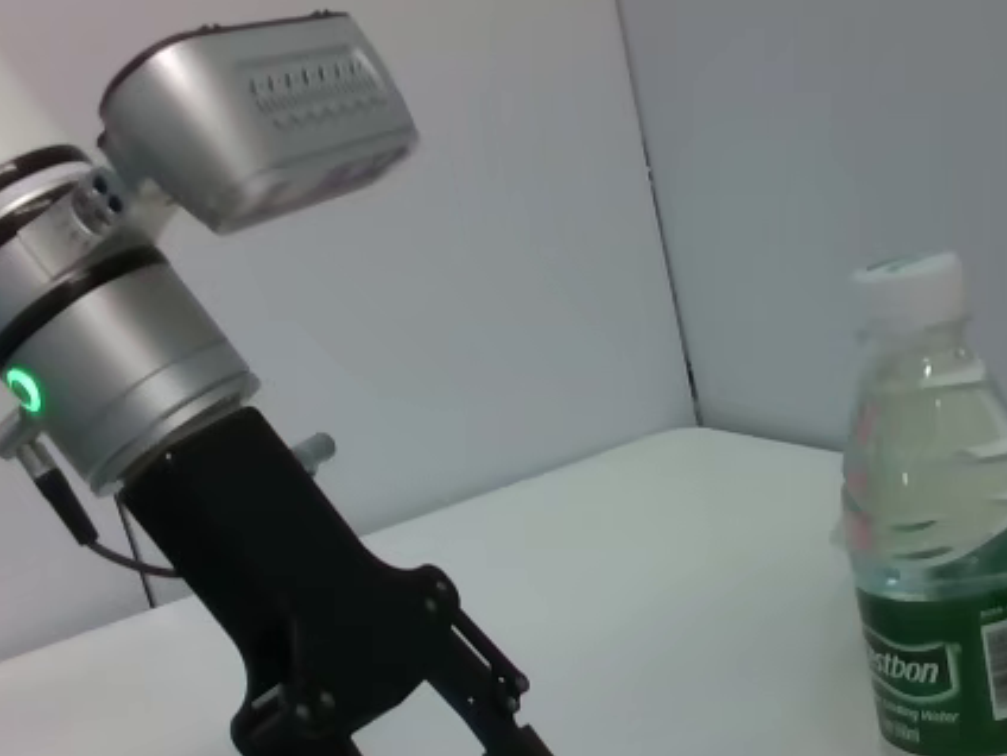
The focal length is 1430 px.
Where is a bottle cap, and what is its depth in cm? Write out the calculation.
Position in the image: (910, 295)
Opposite edges: (863, 303), (963, 283)
Size in the image = sqrt((963 - 863)^2 + (303 - 283)^2) = 102 px
Actual size: about 2.9 cm
Depth = focal length * actual size / size in the image = 1430 * 2.9 / 102 = 40.7 cm
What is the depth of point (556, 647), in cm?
69.2
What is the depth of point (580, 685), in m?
0.641
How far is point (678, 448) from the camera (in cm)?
101.4
